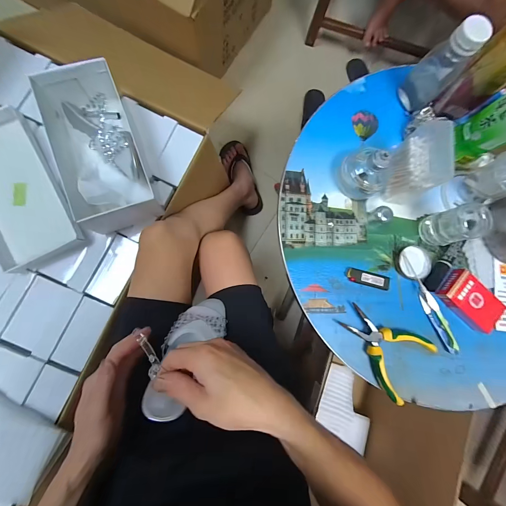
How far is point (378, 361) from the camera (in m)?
0.368
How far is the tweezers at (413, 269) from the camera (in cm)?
40.2
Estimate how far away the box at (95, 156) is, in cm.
51.3
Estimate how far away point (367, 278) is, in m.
0.390
